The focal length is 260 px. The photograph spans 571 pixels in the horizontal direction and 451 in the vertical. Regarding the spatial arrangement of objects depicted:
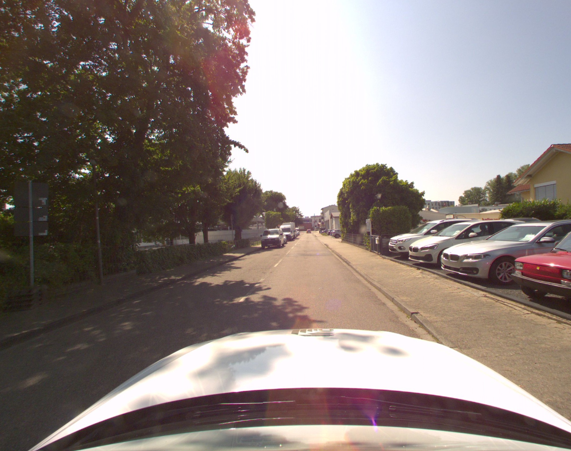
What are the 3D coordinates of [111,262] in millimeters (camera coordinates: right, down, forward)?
(-6651, 1433, 10637)

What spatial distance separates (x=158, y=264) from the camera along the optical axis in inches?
483

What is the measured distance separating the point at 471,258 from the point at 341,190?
728 inches

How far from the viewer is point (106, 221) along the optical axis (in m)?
10.3

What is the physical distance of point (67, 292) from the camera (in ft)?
25.4

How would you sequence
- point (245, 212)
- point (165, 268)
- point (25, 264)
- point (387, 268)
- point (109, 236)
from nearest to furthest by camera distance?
point (25, 264)
point (387, 268)
point (109, 236)
point (165, 268)
point (245, 212)

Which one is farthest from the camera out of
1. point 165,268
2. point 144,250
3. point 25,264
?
point 165,268

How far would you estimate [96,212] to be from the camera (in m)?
9.57

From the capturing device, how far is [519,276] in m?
4.40

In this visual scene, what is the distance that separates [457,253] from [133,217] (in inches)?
423

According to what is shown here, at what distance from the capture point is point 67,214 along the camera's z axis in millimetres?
10065

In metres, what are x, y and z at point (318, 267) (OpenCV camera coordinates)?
(1.48, 1.79, 11.12)

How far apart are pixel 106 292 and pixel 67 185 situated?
357 centimetres

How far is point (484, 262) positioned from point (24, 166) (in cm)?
1238

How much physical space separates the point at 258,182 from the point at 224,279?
66.8ft

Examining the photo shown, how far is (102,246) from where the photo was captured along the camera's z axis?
962 cm

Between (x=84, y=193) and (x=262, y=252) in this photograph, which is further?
(x=262, y=252)

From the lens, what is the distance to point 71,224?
9.60 metres

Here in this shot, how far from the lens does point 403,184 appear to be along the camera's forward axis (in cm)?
1752

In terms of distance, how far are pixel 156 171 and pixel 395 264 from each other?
1023 cm

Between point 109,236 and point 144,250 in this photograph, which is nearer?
point 109,236

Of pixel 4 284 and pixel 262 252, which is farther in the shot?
pixel 262 252

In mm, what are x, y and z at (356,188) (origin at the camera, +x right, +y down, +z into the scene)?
(5126, -2605, 18171)
